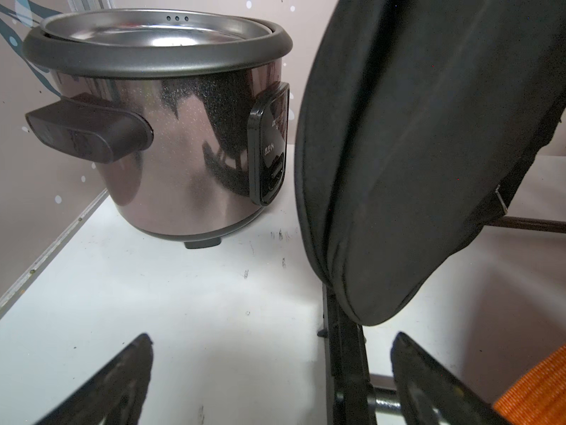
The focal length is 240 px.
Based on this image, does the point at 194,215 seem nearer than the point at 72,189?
Yes

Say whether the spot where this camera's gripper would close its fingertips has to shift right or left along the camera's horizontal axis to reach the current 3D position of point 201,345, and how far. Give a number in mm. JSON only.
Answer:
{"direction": "left", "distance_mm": 60}

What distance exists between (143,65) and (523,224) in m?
0.41

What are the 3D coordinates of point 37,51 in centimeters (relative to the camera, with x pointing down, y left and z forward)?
(-9.1, 14.8, 13.4)

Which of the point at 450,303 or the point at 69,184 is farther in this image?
the point at 69,184

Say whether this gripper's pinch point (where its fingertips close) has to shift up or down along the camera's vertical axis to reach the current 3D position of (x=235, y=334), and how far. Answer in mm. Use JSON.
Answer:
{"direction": "down", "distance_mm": 44}

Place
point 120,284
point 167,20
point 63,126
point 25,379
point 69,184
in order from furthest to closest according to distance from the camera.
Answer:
1. point 69,184
2. point 167,20
3. point 120,284
4. point 25,379
5. point 63,126

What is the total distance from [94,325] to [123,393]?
6.35 inches

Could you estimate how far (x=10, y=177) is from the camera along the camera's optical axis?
25.2 cm

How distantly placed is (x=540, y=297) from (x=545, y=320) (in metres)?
0.02

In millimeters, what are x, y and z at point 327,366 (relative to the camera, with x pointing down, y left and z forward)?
(104, -32, 177)

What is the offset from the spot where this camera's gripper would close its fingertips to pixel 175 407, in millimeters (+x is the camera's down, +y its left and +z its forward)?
(74, 68, 63)

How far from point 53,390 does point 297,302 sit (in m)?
0.19

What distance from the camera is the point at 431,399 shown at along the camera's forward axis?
76 mm

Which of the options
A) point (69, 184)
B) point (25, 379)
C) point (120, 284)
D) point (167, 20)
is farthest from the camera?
point (69, 184)

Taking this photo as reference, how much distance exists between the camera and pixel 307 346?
0.19m

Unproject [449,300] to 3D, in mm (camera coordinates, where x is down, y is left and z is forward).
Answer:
(75, -152, 230)

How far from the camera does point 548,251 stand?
0.28 metres

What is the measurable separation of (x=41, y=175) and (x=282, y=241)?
31.7cm

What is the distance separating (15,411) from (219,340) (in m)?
0.14

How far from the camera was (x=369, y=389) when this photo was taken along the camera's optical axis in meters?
0.16

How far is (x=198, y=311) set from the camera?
0.21m

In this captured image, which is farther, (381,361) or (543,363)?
(381,361)

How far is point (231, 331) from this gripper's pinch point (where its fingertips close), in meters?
0.12

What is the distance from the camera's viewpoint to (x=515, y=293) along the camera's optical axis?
24.0 centimetres

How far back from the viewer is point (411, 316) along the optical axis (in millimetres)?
216

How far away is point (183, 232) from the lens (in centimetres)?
21.8
